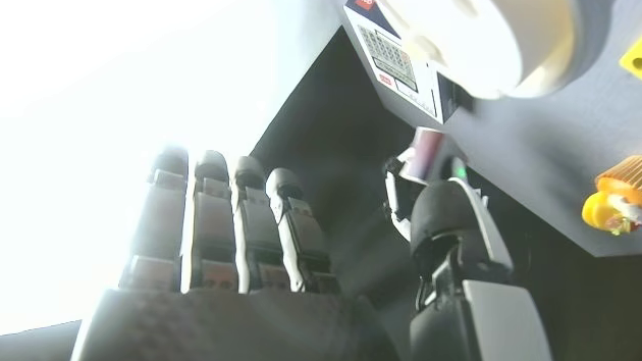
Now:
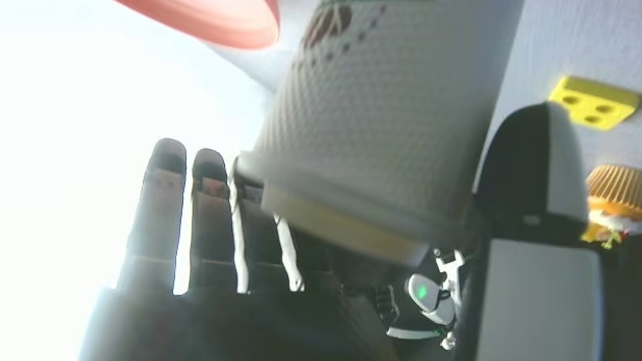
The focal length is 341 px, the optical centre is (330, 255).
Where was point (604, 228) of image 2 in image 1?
[619, 215]
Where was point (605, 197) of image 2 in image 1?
[632, 183]
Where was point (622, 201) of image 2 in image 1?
out of view
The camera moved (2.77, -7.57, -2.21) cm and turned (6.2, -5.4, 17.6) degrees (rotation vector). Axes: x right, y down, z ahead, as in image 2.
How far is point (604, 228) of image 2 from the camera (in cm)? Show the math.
In image 1: (619, 215)
Lens distortion: too large to triangulate
Depth by eye ≈ 36.5 cm
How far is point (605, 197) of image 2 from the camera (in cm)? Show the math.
In image 1: (632, 183)
Lens distortion: too large to triangulate
Depth by eye ≈ 35.2 cm
